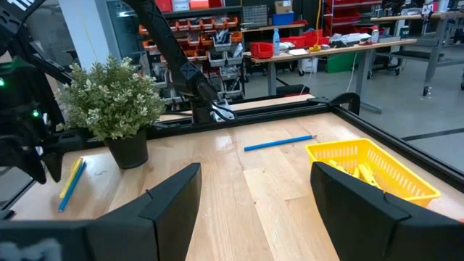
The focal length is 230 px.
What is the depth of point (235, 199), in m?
0.378
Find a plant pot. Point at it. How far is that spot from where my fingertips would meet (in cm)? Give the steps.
Where the fingertips would meet: at (255, 170), depth ≈ 10.9 cm
Plant pot: at (127, 148), depth ≈ 46.1 cm
Ahead = object depth − fingertip depth = 46.1 − 10.9 = 35.2 cm
Right of the fingertips ≈ -21.9 cm
Down from the fingertips ≈ 1.7 cm
Distance = √(ahead² + right² + down²) = √(35.2² + (-21.9)² + 1.7²) = 41.5 cm
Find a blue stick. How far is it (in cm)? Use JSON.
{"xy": [305, 138], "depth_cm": 53.9}
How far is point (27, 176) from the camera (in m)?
0.508
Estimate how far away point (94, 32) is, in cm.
433.2
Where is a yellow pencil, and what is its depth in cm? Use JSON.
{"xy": [77, 162], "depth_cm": 51.8}
